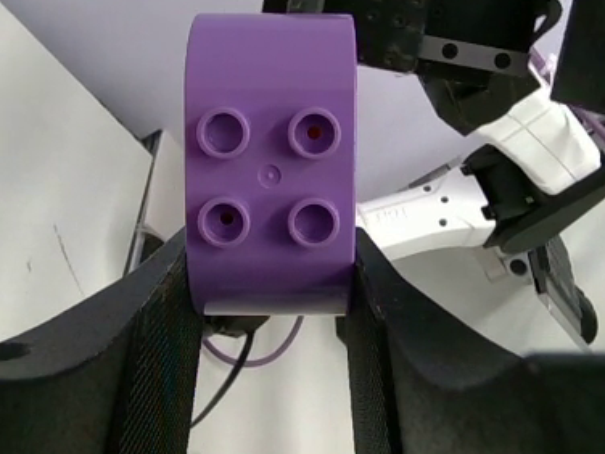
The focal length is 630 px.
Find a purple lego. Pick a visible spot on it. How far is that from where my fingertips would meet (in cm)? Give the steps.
Where the fingertips would meet: pixel (275, 235), depth ≈ 14.9 cm
Purple lego: pixel (267, 76), depth ≈ 11.3 cm
Ahead = object depth − fingertip depth = 11.3 − 14.9 = -3.6 cm
Right of the fingertips ≈ 0.0 cm
Down from the fingertips ≈ -3.3 cm
Distance = √(ahead² + right² + down²) = √((-3.6)² + 0.0² + (-3.3)²) = 4.9 cm
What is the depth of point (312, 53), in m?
0.11
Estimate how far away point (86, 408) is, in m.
0.06
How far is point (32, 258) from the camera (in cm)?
51.1
